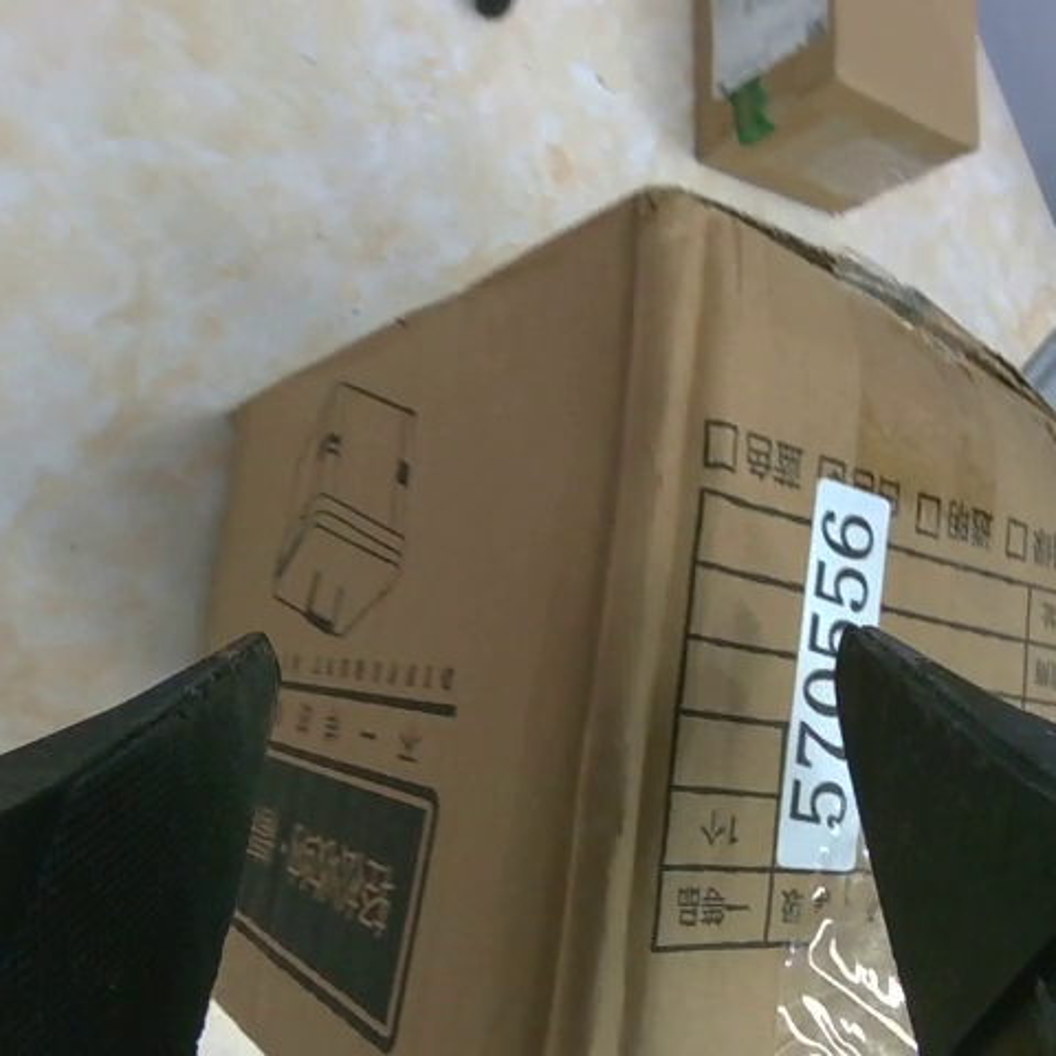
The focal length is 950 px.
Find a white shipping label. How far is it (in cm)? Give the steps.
Location: (821, 834)
Opposite edges: (814, 871), (850, 487)
Size in pixels = √((850 - 814)² + (871 - 487)²) = 386 px
Physical size ≈ 6.9 cm
Depth = focal length × physical size / size in pixels = 950 × 6.9 / 386 = 17.0 cm
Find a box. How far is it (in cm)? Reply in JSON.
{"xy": [522, 540], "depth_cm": 17.5}
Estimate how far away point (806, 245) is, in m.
0.187
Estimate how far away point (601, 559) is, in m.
0.156
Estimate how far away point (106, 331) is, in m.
0.335
